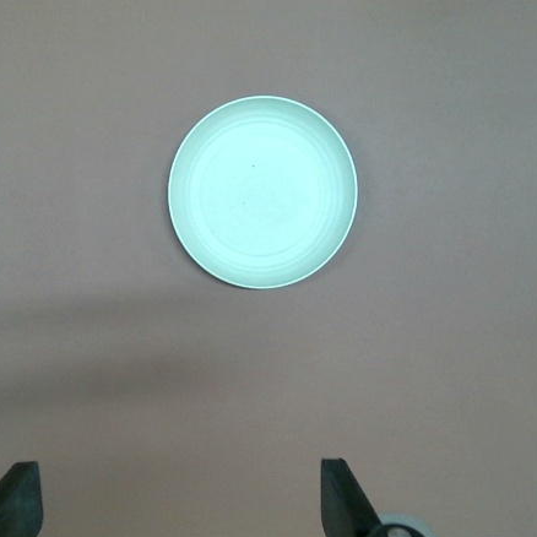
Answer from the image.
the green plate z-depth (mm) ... 580
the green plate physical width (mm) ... 228
